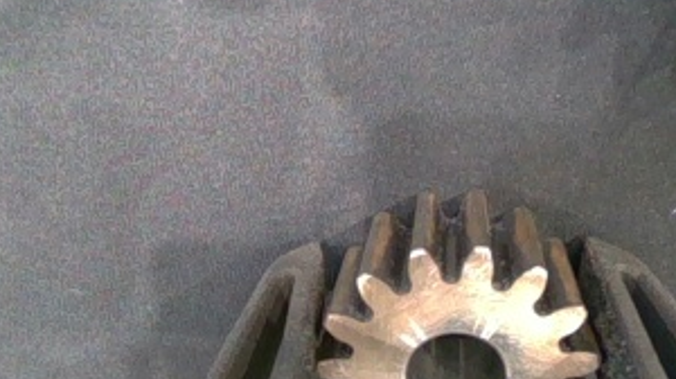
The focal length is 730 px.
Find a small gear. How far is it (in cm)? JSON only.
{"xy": [433, 296], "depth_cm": 10.0}
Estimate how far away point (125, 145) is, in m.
0.122
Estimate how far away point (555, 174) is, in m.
0.117
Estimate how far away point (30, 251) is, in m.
0.132
